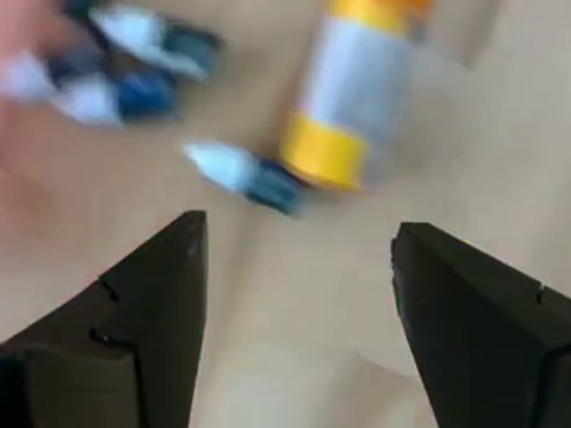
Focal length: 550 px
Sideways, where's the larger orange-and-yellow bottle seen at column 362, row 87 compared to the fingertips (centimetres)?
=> 2.5cm right
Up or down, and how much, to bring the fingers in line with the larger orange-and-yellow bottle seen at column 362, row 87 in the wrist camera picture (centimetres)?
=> 1.0cm up
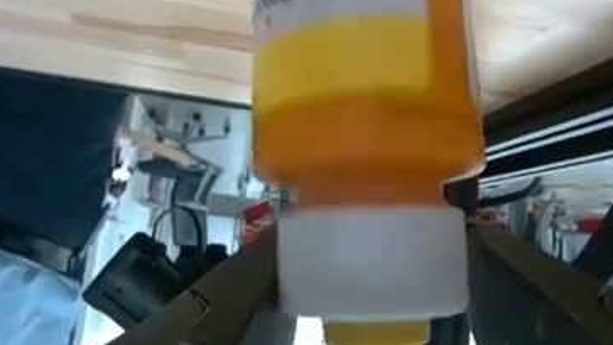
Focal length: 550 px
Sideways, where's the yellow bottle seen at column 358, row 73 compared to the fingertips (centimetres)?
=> 0.7cm left
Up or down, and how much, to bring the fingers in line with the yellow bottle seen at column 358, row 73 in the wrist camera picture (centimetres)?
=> 3.8cm up
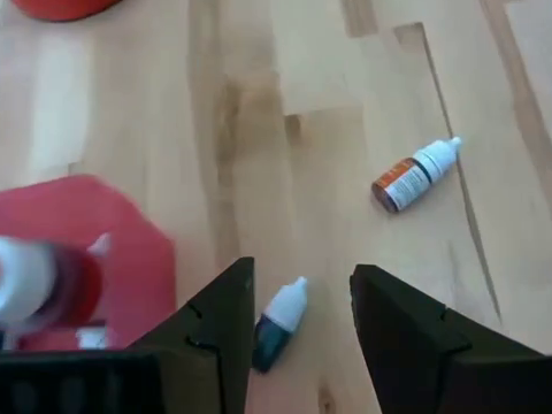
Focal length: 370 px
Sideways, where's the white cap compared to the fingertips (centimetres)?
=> 6.7cm right
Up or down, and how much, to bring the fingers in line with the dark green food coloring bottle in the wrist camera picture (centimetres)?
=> 5.7cm down
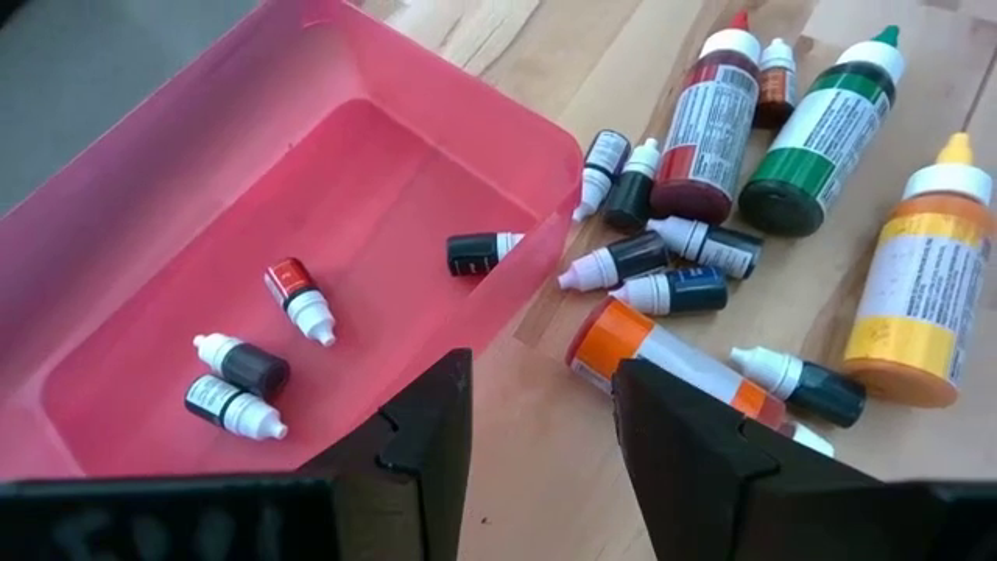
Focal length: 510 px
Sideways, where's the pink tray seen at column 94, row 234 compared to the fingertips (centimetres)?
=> 22.1cm left
